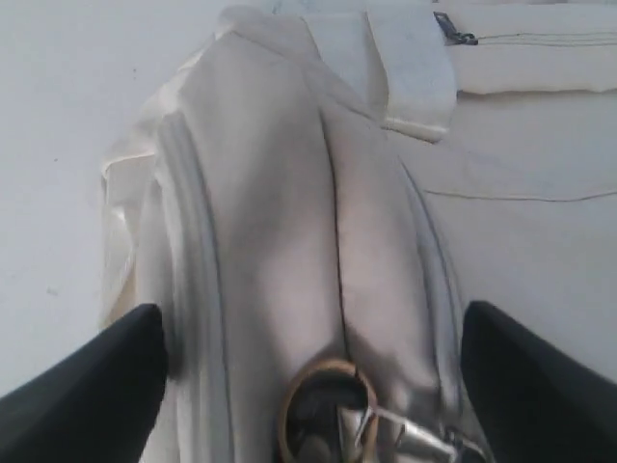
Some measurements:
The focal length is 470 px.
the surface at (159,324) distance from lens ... 112 mm
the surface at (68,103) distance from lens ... 305 mm
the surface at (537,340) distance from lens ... 95 mm
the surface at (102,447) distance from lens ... 87 mm
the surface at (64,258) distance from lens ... 284 mm
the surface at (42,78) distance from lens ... 307 mm
